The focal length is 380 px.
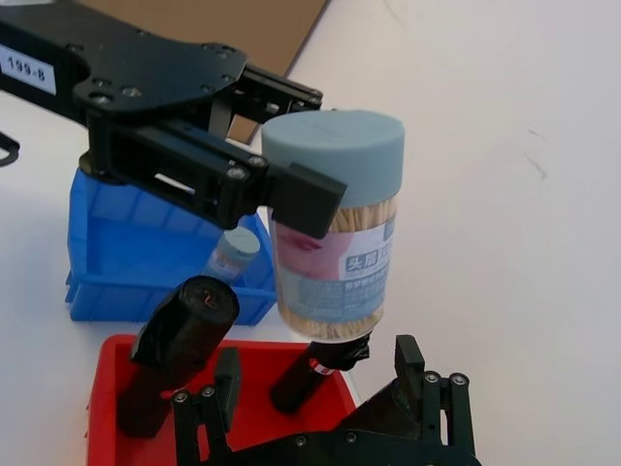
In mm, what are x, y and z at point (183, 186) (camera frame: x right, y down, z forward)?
(-43, -16, 132)

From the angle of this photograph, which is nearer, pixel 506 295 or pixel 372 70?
pixel 506 295

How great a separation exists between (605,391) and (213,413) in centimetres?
34.6

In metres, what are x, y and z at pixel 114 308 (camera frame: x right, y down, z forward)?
(-0.195, 0.076, 0.384)

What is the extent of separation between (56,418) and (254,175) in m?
0.315

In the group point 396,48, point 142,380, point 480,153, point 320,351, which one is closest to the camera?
point 142,380

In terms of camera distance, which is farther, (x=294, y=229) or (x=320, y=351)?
(x=320, y=351)

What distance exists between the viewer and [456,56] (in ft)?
1.612

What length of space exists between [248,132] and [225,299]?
680 millimetres

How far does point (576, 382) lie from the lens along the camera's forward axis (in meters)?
0.328

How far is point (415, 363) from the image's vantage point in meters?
0.131

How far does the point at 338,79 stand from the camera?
26.94 inches

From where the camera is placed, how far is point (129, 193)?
1.576 ft

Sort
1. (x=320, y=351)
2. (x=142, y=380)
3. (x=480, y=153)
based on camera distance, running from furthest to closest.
(x=480, y=153) > (x=320, y=351) > (x=142, y=380)

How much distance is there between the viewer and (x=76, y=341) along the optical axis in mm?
364

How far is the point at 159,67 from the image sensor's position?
0.146 metres

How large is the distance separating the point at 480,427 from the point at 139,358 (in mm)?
335

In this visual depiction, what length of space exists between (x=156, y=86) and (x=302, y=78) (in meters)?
0.699

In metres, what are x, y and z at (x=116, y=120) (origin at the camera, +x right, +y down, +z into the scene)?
(-0.061, -0.036, 0.122)

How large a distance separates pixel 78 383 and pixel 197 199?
30.6cm

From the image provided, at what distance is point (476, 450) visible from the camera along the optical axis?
15.06 inches

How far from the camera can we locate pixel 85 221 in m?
0.395

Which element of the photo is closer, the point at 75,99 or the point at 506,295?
the point at 75,99
